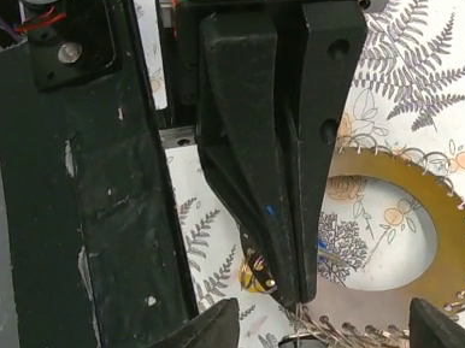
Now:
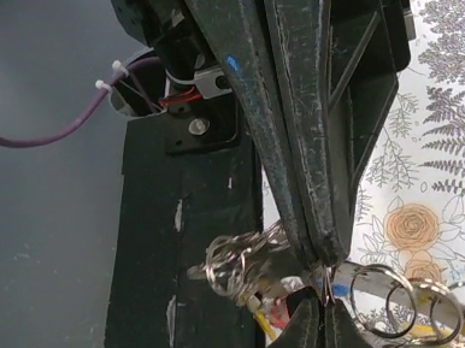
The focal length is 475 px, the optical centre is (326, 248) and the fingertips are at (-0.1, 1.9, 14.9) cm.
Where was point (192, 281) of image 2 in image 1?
[99, 227]
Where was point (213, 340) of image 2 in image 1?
[136, 285]
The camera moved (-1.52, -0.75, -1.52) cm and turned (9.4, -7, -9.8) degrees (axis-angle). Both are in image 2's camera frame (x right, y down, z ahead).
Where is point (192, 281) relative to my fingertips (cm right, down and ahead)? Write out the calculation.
In image 1: (99, 227)
Lens distortion: small
With the camera's turn undone = (99, 227) rotated by (-9.4, 7, 9.8) degrees = (166, 272)
Disparity in x = 166 - 192 = -26 px
Pixels from centre = 166 - 326 = -160 px
Depth = (focal length · move right - pixels from centre · move ahead) / disparity = (475 · (-1.52) - (-160) · (-1.52)) / (-26) = (-722 - 243.2) / (-26) = -965.2 / (-26) = 37.1 cm
Right of the camera = (x - centre x) · depth / focal length = (192 - 326) · 37.1 / 475 = -10.5 cm
Down from the camera = (y - centre y) · depth / focal length = (281 - 248) · 37.1 / 475 = 2.6 cm
Offset = (right, down, depth) - fingertips = (-10.5, 2.6, 37.1) - (-0.1, 1.9, 14.9) = (-10.4, 0.7, 22.2) cm
If I closed now, would that point be between the fingertips? no
